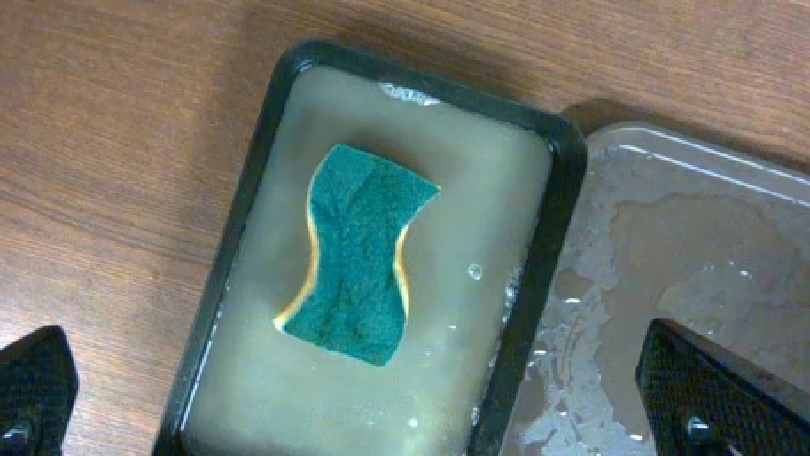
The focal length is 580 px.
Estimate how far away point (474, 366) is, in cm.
35.9
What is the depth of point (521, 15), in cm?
37.9
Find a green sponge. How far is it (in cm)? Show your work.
Position in the image: (346, 313)
Edge pixels: (333, 349), (383, 159)
Apparent span = sqrt((383 - 333)^2 + (349 - 159)^2) = 196 px
Actual span: about 11.2 cm
Distance from the camera = focal length * actual span / apparent span = 580 * 11.2 / 196 = 33.1 cm
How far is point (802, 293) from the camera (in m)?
0.37
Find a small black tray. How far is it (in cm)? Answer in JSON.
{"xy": [314, 54], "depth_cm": 35.9}
